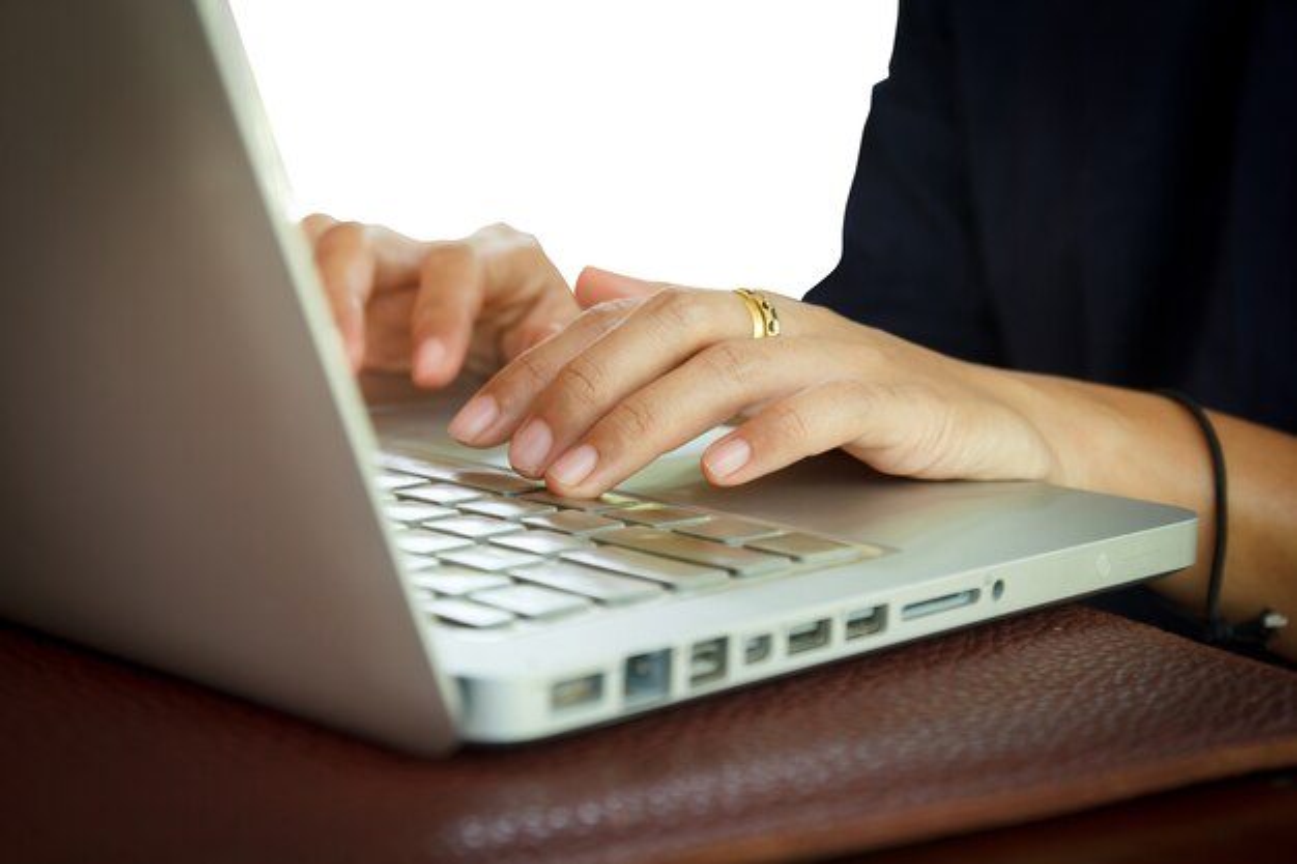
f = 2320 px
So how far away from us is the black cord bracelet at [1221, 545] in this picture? about 86.4 cm
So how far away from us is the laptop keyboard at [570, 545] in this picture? about 65.4 cm
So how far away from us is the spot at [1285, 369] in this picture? about 110.2 cm
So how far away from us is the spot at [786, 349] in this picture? about 77.4 cm
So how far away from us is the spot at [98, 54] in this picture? about 51.8 cm
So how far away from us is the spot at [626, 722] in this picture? about 57.8 cm
